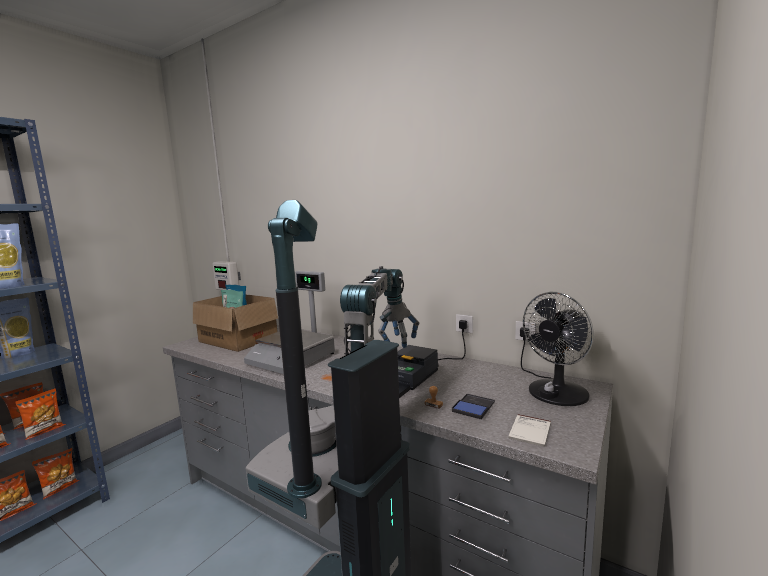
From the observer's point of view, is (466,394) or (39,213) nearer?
(466,394)

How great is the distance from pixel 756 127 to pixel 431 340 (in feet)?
4.858

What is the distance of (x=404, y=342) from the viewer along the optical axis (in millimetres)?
1515

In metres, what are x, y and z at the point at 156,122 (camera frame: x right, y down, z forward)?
(-1.629, -1.185, 2.797)

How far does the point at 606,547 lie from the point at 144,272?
3.147 meters

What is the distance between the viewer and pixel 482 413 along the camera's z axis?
1.338 m

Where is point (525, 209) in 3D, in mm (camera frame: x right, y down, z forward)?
(583, -324, 1610)

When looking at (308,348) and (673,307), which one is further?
(308,348)

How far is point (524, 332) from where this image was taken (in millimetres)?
1514

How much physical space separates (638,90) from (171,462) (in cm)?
326.1

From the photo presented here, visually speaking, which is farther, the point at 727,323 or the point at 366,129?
the point at 366,129

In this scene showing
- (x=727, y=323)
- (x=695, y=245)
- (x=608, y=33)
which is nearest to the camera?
(x=727, y=323)

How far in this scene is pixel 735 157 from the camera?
0.773m

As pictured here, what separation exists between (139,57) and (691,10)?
10.155 feet

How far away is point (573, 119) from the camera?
145.9 centimetres

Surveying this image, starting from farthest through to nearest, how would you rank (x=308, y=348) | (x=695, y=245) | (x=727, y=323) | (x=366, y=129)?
(x=366, y=129)
(x=308, y=348)
(x=695, y=245)
(x=727, y=323)

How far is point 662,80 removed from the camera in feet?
4.261

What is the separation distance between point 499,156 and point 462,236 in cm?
37.0

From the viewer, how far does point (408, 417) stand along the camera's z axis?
4.450 ft

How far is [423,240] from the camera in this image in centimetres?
189.3

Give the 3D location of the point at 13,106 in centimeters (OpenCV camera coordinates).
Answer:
(-205.6, -100.7, 216.6)

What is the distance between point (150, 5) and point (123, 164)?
1.013 meters

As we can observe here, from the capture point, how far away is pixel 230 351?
2.112 m
